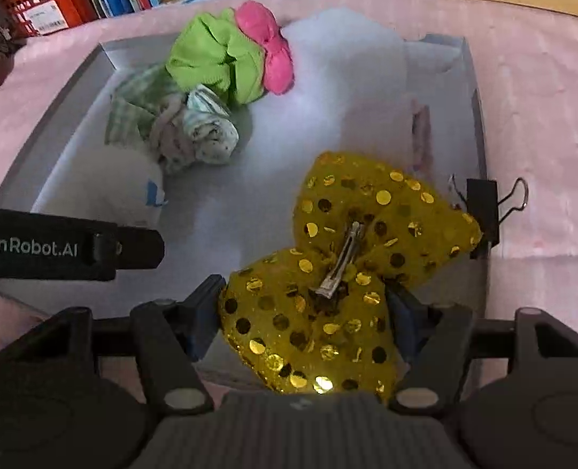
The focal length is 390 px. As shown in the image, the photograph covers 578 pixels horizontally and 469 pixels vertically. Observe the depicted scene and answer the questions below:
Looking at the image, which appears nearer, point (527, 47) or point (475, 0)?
point (527, 47)

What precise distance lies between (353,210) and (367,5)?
24.0 cm

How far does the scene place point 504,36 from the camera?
0.848ft

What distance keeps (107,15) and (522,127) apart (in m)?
0.448

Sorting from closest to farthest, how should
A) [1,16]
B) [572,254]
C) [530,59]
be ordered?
[572,254] → [530,59] → [1,16]

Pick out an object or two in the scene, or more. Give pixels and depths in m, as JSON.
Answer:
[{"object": "black binder clip", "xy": [488, 211], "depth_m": 0.162}, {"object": "yellow sequin bow", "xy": [350, 258], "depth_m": 0.151}]

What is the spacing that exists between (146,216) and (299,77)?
130mm

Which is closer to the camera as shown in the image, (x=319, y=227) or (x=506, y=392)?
(x=506, y=392)

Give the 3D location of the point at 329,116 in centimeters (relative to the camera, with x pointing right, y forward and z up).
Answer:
(2.5, 23.7, 7.3)

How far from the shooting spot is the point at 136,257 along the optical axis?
0.157 m

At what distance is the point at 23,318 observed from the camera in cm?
21.6

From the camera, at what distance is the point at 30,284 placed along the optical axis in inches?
8.92

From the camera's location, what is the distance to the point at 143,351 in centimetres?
7.5

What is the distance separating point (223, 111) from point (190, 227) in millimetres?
69

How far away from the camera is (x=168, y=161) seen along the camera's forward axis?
222 millimetres

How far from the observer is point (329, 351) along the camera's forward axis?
0.125 m

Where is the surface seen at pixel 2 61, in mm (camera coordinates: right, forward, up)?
(-368, 372, 205)

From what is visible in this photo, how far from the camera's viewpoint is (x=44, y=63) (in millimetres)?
363
